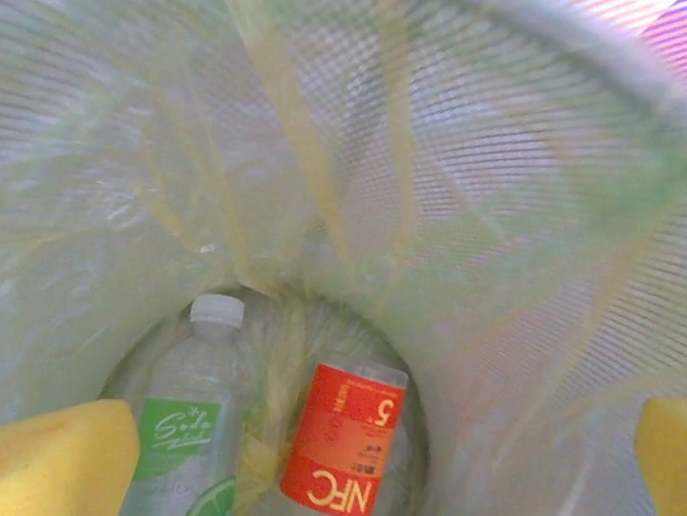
(1) Where would the green-labelled bottle at pixel x=186, y=439 land, bottom or top, once the image is given a quarter-turn counterclockwise?
a: bottom
b: top
Solution: a
(2) Starting your eye at the red-labelled bottle at pixel x=344, y=445 in the image and moving it to the green-labelled bottle at pixel x=186, y=439, does your gaze move left or right?
a: left
b: right
Solution: a
